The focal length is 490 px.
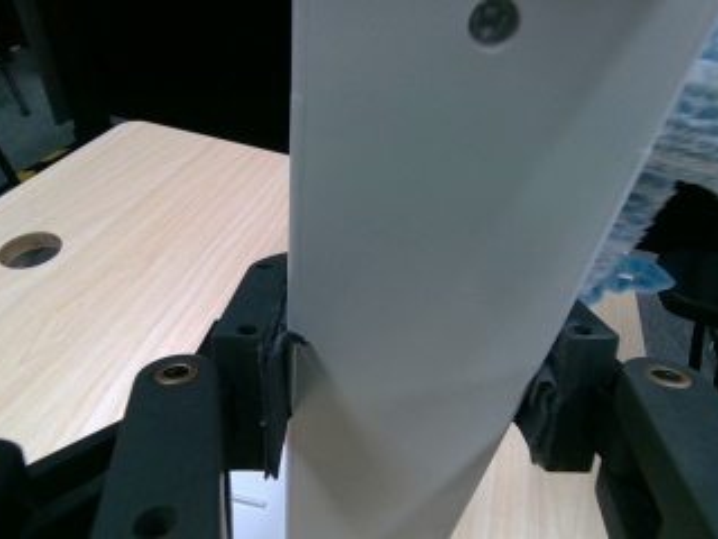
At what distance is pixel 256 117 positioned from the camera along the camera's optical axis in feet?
3.924

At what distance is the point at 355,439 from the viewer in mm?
96

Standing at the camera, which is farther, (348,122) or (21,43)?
(21,43)

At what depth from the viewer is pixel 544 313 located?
77 millimetres

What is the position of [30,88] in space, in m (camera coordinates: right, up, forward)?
(-1.315, 0.723, 1.915)

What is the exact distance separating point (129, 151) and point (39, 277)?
8.23 inches

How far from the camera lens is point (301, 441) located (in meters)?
0.099

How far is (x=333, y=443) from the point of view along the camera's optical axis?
0.097 meters

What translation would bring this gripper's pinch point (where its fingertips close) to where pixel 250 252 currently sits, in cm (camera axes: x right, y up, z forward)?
(-10.6, 2.3, 32.4)

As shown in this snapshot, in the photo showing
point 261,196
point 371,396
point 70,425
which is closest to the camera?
point 371,396

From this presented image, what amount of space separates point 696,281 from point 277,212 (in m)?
0.387

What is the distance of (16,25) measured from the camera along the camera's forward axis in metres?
1.991

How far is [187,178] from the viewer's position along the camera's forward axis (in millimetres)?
516

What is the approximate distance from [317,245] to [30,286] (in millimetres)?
404

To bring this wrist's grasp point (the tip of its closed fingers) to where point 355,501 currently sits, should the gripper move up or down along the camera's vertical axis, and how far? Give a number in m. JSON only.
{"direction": "down", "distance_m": 0.048}

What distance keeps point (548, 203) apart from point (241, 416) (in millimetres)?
57

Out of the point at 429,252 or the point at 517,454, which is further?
the point at 517,454

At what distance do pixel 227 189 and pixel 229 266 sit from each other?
0.121 m

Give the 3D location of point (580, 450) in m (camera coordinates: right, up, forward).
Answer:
(0.039, -0.032, 0.085)

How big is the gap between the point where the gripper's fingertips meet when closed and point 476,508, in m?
0.228

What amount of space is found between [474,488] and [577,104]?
88 mm

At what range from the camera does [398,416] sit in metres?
0.092

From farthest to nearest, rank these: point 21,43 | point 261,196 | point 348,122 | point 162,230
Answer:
point 21,43 > point 261,196 > point 162,230 > point 348,122

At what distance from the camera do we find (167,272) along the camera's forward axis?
40.9cm

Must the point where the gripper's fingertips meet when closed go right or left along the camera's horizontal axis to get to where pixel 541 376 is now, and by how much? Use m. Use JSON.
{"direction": "right", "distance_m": 0.024}

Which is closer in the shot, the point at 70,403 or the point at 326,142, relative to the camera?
the point at 326,142

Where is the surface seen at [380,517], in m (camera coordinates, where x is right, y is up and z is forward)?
(0.005, -0.062, 0.121)
